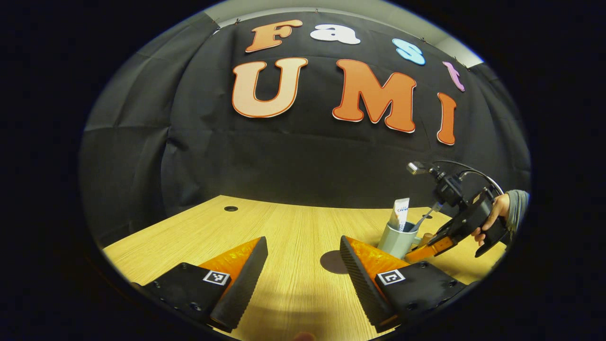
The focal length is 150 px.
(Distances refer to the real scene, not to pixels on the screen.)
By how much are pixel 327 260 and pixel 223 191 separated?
0.546 metres

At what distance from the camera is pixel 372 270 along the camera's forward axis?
0.249 feet

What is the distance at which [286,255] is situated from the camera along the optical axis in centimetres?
32.3

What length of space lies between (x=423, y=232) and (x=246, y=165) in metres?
0.800

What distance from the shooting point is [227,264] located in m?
0.082

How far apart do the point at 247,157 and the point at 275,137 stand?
147 mm

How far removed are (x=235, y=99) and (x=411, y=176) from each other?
87.6 centimetres

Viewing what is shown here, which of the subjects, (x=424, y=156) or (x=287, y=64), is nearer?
(x=287, y=64)

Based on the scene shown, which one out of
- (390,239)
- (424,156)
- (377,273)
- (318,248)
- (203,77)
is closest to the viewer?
(377,273)

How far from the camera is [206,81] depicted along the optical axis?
0.447m

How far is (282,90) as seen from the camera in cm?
48.8

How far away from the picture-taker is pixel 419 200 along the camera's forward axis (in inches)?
24.49

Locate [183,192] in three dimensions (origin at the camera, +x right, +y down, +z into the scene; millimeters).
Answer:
(-550, 94, 530)

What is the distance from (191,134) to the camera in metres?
0.494

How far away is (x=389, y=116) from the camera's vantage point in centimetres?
50.8

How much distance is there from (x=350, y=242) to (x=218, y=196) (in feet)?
2.193

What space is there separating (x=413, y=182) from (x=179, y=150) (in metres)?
1.096

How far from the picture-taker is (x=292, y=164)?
0.585m

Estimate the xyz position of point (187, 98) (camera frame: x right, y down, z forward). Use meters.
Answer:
(-0.513, -0.382, 0.432)

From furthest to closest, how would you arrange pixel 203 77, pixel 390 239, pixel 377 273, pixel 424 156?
pixel 424 156 → pixel 203 77 → pixel 390 239 → pixel 377 273

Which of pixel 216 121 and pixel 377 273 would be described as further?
pixel 216 121

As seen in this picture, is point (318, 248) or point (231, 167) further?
point (231, 167)

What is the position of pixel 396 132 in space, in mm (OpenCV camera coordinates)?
(395, -205, 536)
